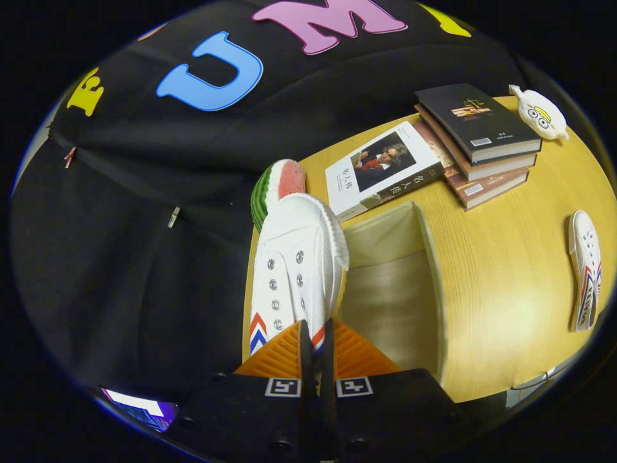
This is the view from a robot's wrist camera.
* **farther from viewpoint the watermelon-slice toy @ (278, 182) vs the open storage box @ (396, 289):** The watermelon-slice toy
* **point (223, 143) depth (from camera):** 71 cm
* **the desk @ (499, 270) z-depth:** 23 cm
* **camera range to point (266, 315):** 15 cm
